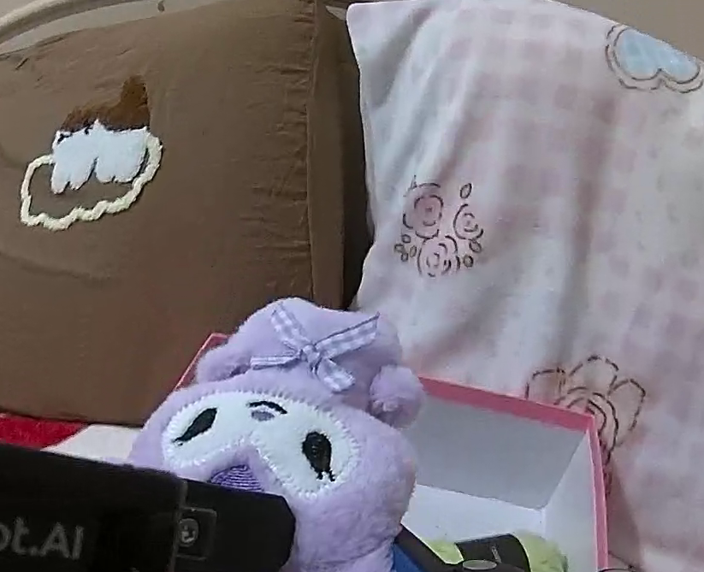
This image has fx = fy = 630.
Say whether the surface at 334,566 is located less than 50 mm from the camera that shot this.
No.
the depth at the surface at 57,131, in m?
0.502
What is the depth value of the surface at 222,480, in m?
0.128
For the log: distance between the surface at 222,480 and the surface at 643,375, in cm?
38.5
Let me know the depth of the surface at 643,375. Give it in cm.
42.8
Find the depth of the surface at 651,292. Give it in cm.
41.8
